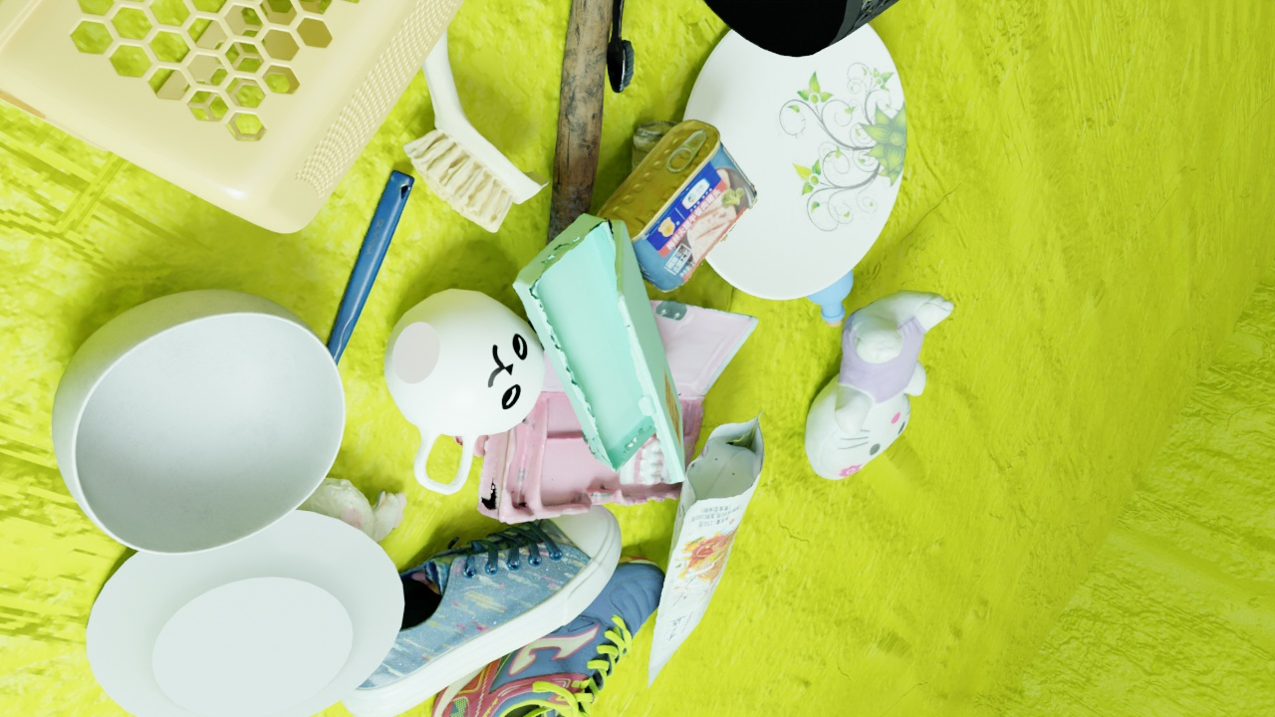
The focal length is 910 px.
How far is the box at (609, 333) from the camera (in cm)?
57.0
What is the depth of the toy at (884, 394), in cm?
90.6
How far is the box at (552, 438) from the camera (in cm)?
68.5
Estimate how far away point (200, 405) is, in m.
0.430
